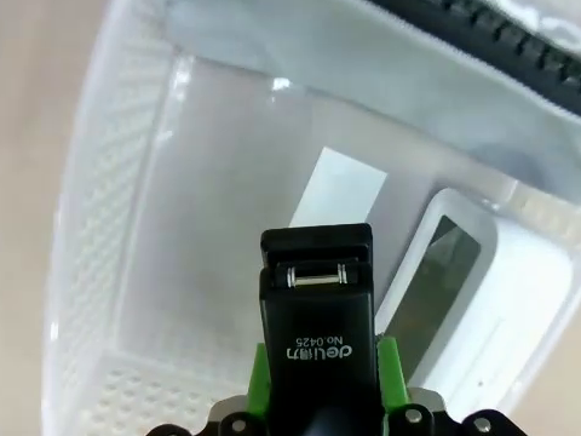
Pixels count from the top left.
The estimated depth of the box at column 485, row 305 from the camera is 0.169 m.
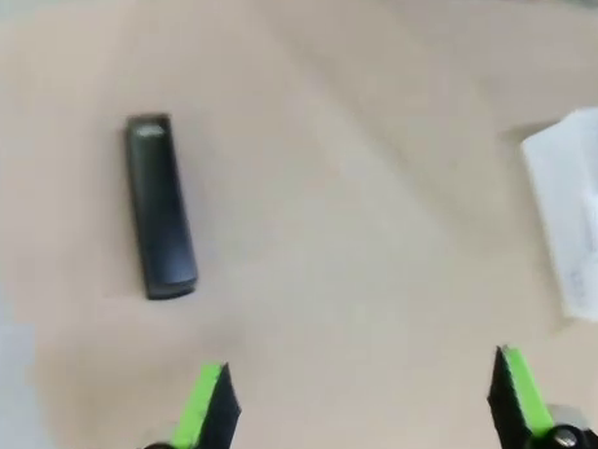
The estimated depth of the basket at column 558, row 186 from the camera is 0.404 m.
